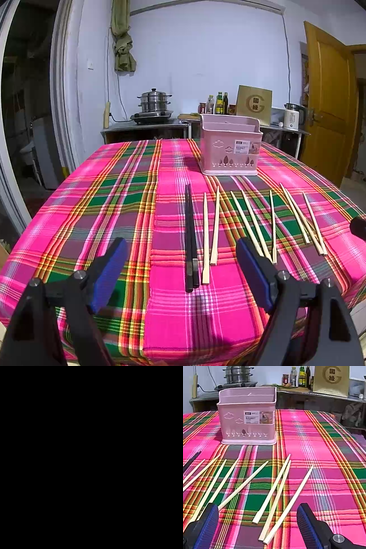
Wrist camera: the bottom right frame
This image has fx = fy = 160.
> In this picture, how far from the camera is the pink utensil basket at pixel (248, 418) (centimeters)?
39.0cm
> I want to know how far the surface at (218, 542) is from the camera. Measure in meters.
0.178m
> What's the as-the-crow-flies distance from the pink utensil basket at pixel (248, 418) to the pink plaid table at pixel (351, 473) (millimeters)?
266mm
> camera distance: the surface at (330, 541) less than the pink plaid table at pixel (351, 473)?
yep
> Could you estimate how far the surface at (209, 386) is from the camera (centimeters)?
163.7cm
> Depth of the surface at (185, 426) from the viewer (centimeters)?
57.2cm
